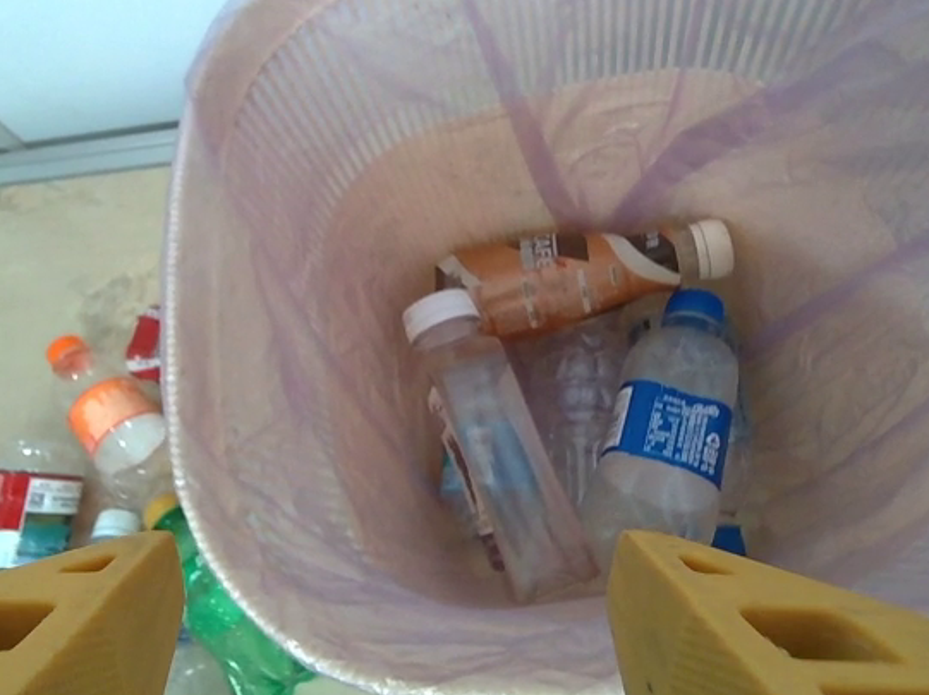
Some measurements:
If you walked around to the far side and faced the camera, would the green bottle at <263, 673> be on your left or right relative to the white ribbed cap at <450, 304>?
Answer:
right
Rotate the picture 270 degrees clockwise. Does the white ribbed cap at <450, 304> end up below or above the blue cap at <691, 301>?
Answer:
below
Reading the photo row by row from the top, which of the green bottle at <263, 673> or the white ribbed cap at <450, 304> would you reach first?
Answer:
the white ribbed cap
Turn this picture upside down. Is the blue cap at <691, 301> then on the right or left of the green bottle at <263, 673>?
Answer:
left
